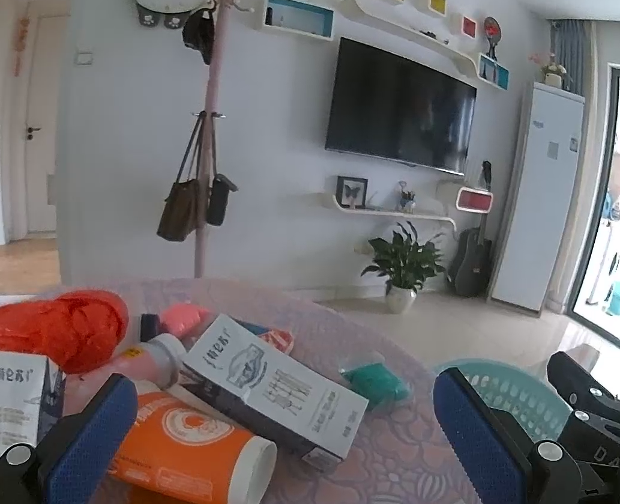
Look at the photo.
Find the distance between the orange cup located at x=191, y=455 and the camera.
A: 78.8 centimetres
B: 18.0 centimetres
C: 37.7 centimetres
B
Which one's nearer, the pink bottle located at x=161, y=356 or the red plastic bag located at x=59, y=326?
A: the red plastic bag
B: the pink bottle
A
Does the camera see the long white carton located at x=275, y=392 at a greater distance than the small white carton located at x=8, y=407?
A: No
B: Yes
B
